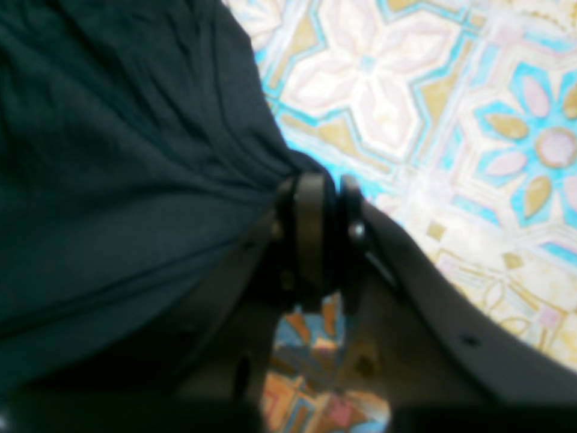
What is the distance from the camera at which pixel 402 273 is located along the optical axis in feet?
0.23

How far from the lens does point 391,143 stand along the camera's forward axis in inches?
5.62

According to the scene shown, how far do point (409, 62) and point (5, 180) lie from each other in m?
0.20

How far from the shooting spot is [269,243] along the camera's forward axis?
8.7 centimetres

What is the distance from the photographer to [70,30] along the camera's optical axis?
0.562 ft

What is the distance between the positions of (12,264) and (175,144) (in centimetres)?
9.4

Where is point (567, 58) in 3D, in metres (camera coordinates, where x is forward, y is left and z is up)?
(0.125, -0.117, 0.066)

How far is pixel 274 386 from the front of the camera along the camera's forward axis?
15.1cm

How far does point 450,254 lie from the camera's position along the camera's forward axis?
0.13 metres

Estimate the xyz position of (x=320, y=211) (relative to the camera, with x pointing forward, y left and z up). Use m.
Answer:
(0.095, -0.010, 0.001)

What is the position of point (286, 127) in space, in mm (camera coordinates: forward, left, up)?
(152, 0, 41)

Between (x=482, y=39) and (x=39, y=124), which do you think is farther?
(x=39, y=124)

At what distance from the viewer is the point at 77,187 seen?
0.529 ft

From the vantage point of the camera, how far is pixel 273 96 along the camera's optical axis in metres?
0.15

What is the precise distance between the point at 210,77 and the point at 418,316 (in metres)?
0.14

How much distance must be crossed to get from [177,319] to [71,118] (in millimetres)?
142

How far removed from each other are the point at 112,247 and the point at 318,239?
0.11 meters

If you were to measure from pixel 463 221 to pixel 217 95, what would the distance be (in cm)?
12.2

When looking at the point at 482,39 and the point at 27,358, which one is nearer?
the point at 482,39

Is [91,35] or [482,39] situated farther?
[91,35]

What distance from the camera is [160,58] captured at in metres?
0.16
